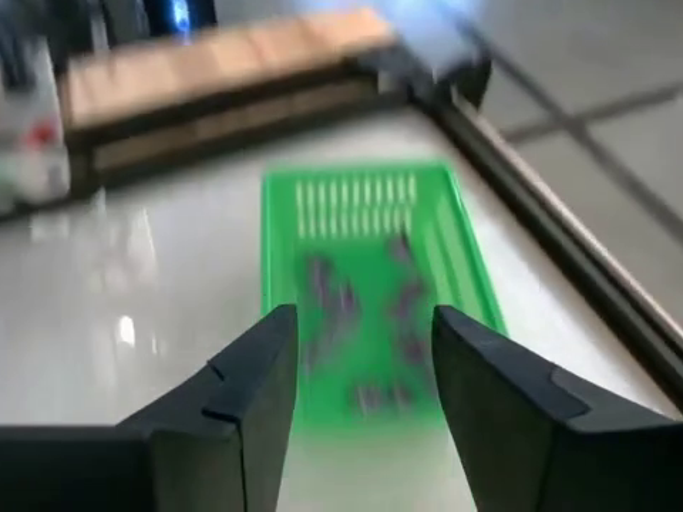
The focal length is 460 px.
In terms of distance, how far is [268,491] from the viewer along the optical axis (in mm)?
77

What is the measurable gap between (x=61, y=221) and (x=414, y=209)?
0.242 m

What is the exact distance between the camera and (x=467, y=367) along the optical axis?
8.7 centimetres

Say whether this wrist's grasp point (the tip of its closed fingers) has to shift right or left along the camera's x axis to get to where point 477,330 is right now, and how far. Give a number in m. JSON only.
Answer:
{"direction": "right", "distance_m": 0.018}

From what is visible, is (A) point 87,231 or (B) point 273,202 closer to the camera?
(B) point 273,202

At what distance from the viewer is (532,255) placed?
12.28 inches

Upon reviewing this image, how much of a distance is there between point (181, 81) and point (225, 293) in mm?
227

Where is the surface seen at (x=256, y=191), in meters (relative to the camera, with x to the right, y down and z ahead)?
(-0.062, -0.047, 0.339)

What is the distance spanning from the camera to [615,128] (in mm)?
1667

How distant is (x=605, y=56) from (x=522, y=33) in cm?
35.0

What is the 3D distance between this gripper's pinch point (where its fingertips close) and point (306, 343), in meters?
0.162

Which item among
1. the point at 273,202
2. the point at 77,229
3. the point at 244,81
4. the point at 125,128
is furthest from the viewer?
the point at 244,81

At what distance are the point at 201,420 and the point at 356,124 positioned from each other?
1.147 ft

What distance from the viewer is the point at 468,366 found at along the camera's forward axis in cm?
8.6

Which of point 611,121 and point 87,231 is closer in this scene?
point 87,231

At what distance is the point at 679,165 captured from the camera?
156.7 cm

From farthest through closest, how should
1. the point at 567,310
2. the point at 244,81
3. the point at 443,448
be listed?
the point at 244,81 > the point at 567,310 > the point at 443,448

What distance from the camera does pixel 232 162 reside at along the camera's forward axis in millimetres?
354

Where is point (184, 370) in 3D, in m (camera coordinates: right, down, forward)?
(-0.089, 0.064, 0.259)

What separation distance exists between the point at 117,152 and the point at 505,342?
330mm

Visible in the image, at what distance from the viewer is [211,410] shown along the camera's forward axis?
6.1 cm

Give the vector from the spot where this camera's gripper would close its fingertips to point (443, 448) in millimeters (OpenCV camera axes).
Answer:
(44, 81, 130)

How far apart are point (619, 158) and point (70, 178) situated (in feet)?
5.640

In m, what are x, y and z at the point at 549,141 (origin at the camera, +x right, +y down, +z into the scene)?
(0.724, -0.398, 1.616)

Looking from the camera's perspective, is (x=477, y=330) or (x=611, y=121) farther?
(x=611, y=121)

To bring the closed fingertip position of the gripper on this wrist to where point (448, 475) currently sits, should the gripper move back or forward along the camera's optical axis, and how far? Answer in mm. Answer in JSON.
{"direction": "forward", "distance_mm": 122}

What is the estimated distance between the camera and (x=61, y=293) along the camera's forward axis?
285mm
